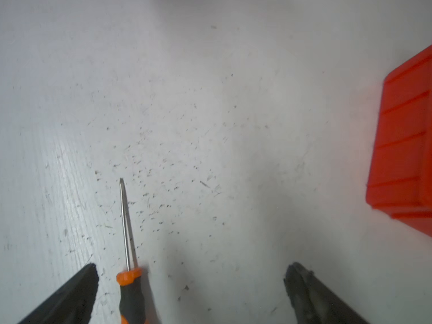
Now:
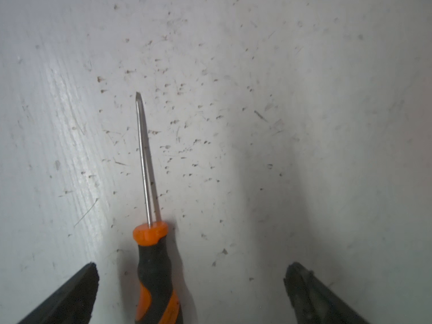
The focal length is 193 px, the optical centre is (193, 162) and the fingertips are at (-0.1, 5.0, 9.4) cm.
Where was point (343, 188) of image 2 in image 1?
[271, 229]
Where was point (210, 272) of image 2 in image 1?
[176, 306]
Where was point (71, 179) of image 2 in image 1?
[74, 241]
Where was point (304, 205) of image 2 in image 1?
[243, 245]
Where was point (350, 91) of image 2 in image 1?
[265, 160]
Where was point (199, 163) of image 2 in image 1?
[164, 221]
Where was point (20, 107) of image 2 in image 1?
[44, 195]
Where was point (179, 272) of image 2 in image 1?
[151, 307]
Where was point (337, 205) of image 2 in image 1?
[269, 243]
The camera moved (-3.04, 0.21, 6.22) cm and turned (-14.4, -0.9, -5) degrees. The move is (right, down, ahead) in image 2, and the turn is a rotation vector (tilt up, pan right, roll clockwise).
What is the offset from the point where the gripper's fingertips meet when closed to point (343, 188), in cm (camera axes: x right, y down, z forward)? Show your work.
Same point in image 1: (271, 229)
Lens distortion: small
Without the rotation = (271, 229) rotated by (14.4, 0.9, 5) degrees = (266, 185)
Shift in x = 266 - 343 = -77 px
Pixels from centre = 266 - 193 = 73 px
Depth = (focal length · move right - pixels from centre · move ahead) / shift = (193 · (-3.04) - 73 · 6.22) / (-77) = (-586.72 - 454.06) / (-77) = -1040.78 / (-77) = 13.5 cm
Right of the camera ≈ 10.6 cm
Down from the camera ≈ 1.7 cm
From the fingertips = (right, down, depth) - fingertips = (10.6, 1.7, 13.5) - (-0.1, 5.0, 9.4) = (10.7, -3.3, 4.1) cm
Would the fingertips close on that exact spot? no
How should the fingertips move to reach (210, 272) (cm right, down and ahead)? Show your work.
Same point in image 1: (176, 306)
Lens distortion: small
Without the rotation = (176, 306) rotated by (14.4, 0.9, 5) degrees = (172, 240)
Shift in x = 172 - 210 = -38 px
Pixels from centre = 172 - 193 = -21 px
Depth = (focal length · move right - pixels from centre · move ahead) / shift = (193 · (-3.04) - (-21) · 6.22) / (-38) = (-586.72 - (-130.62)) / (-38) = -456.1 / (-38) = 12.0 cm
Right of the camera ≈ 1.1 cm
Down from the camera ≈ 6.4 cm
From the fingertips = (right, down, depth) - fingertips = (1.1, 6.4, 12.0) - (-0.1, 5.0, 9.4) = (1.2, 1.4, 2.6) cm
Would the fingertips close on that exact spot? no
